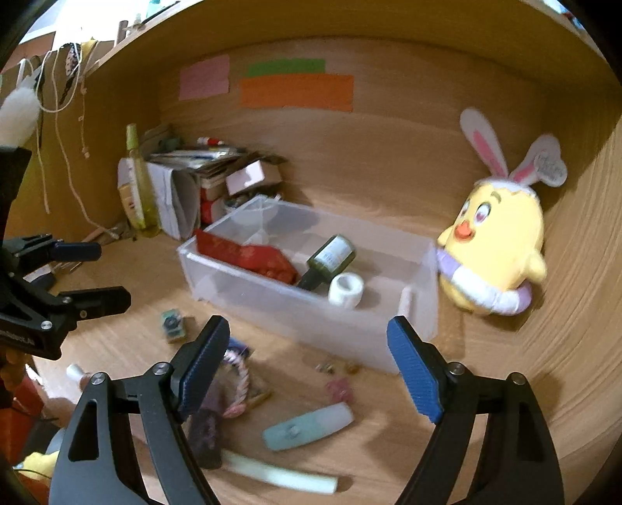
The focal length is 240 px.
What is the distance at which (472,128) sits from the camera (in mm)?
242

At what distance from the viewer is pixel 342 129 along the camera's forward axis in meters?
0.34

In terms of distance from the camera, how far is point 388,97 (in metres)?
0.29

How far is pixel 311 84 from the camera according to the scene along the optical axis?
1.042 ft

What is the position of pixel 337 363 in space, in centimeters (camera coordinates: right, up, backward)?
(3.0, -10.4, -22.0)

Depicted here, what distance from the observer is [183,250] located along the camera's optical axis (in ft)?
0.77

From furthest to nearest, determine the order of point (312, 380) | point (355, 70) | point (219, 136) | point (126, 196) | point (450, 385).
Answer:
point (219, 136)
point (126, 196)
point (355, 70)
point (312, 380)
point (450, 385)

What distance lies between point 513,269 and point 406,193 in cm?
21.6

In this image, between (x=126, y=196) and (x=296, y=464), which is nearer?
(x=296, y=464)

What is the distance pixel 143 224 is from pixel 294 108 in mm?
348

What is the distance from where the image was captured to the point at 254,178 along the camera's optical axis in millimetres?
368

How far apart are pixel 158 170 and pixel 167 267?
164mm

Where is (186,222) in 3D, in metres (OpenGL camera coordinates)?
(-0.211, 0.062, -0.380)

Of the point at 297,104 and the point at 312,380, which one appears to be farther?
the point at 297,104

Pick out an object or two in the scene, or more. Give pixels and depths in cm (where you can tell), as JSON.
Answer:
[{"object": "pale blue tube", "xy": [306, 427], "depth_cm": 15.5}, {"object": "rope ring", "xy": [236, 382]}, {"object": "clear plastic box", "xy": [311, 314]}, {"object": "dark green bottle", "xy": [330, 258], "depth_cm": 28.6}, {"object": "worktop", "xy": [495, 346], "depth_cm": 22.2}, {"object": "small white jar", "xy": [346, 289], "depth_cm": 28.6}]

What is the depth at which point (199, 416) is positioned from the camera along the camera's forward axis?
135 millimetres

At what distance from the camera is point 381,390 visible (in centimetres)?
19.4

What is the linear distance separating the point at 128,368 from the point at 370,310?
290 millimetres
